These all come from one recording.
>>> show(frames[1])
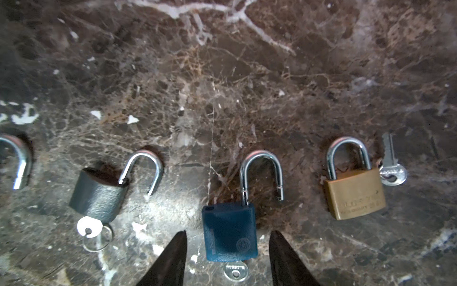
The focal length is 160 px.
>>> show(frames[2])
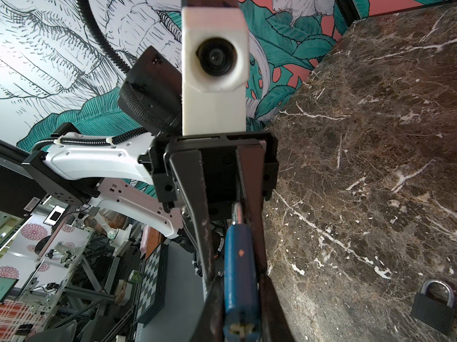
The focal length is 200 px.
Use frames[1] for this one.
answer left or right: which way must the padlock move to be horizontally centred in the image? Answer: left
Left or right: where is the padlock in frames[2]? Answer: right
